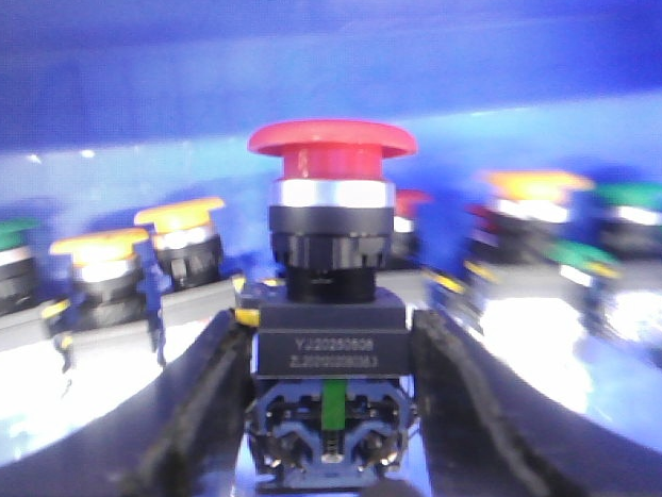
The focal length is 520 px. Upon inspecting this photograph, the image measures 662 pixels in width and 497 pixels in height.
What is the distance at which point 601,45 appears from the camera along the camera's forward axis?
0.943 feet

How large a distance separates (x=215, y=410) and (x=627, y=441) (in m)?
0.060

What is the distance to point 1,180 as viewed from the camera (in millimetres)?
247

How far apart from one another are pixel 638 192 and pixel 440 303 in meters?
0.109

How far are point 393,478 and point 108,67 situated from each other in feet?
0.746

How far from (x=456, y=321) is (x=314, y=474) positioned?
0.141ft

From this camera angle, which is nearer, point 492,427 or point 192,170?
point 492,427

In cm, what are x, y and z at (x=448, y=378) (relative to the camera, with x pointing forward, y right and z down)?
(9.4, 2.1, 2.3)

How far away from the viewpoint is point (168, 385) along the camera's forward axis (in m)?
0.084

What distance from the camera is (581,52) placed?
28.6 centimetres

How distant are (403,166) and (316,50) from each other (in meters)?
0.075

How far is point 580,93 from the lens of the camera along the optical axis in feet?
0.941

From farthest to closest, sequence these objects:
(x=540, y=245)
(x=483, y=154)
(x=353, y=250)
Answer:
(x=483, y=154)
(x=540, y=245)
(x=353, y=250)

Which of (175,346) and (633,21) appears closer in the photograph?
(175,346)

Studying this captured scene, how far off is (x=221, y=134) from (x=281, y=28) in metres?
0.062

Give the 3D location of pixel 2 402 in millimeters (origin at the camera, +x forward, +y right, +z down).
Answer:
(220, -136, 64)

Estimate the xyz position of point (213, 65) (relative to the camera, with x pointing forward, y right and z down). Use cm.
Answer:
(25.8, -5.9, -9.1)

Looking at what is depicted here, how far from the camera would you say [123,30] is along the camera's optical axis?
249mm

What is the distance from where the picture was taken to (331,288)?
0.358 ft

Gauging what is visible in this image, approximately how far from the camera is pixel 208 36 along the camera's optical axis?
0.256 metres

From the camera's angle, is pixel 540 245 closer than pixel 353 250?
No

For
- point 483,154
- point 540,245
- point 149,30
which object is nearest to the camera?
point 540,245

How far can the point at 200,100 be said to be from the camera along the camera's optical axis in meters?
0.259
